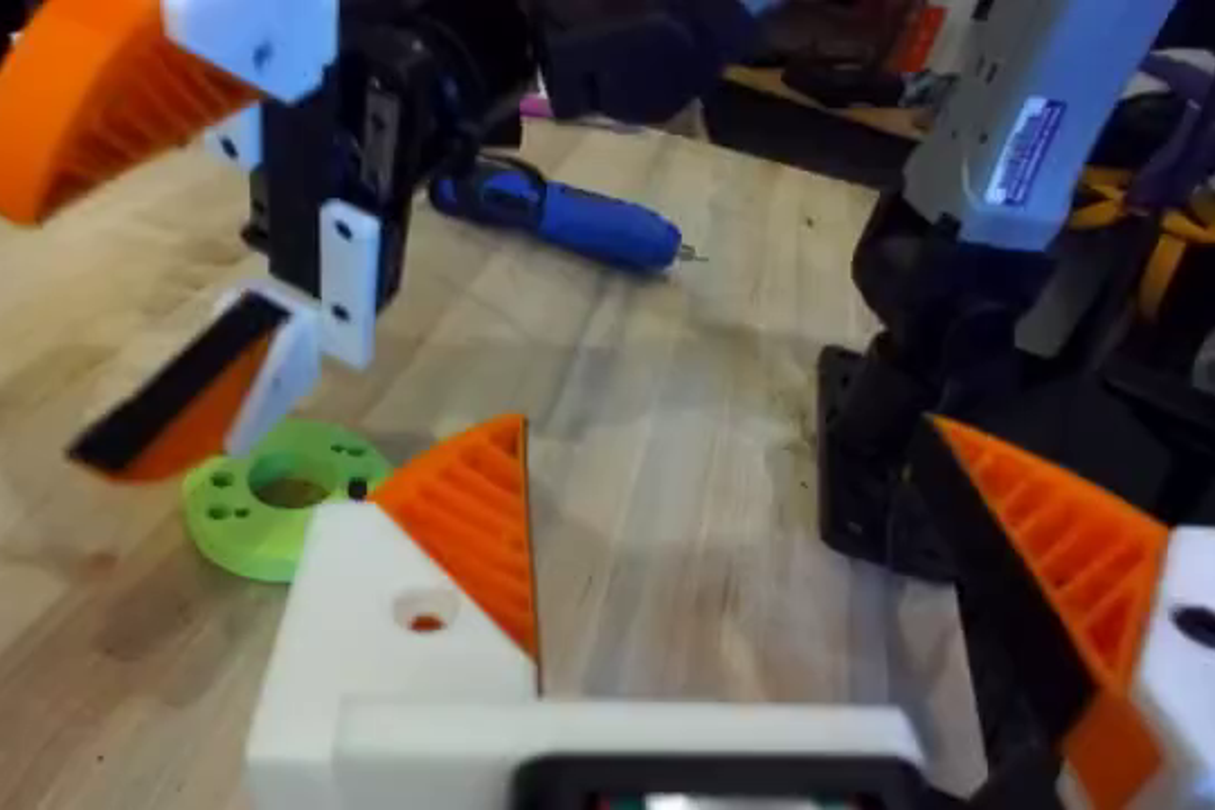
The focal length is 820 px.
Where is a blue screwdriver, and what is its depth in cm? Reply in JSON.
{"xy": [500, 194], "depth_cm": 62.1}
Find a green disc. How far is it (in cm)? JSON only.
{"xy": [255, 493], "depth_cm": 37.0}
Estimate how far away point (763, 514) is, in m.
0.43
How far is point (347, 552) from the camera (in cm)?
11.3
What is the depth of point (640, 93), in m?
0.29
